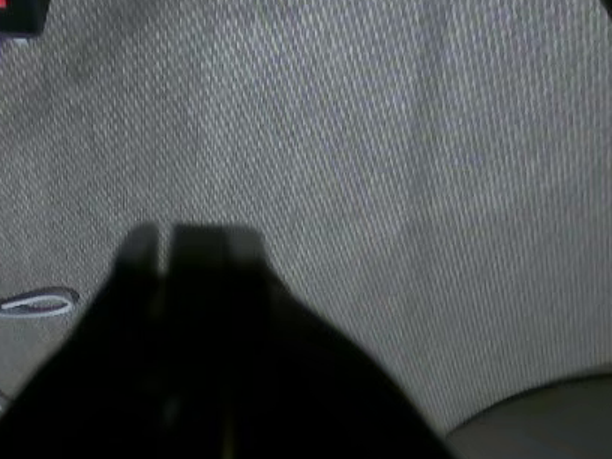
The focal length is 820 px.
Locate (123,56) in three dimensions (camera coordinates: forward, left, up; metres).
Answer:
(0.742, 0.163, 0.150)

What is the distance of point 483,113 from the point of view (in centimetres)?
82.8

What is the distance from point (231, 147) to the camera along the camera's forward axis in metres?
0.825

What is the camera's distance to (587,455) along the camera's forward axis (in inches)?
43.03

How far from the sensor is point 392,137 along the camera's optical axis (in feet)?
2.743

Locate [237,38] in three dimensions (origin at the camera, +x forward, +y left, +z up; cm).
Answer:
(74.1, 6.2, 16.2)

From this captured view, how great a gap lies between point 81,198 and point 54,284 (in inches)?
5.68

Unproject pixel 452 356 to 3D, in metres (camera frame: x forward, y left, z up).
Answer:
(1.102, -0.189, -0.170)

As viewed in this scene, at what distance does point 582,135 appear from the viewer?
85.9cm

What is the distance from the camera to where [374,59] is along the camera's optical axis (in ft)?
2.527

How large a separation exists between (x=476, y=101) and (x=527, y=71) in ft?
0.162

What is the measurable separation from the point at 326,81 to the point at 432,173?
0.531 feet

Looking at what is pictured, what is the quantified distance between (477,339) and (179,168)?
0.469m

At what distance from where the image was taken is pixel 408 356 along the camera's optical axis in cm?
109.4

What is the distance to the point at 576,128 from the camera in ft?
2.797

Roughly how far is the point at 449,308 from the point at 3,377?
593 millimetres

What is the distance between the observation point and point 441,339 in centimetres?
107.3

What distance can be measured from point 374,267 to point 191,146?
272 millimetres
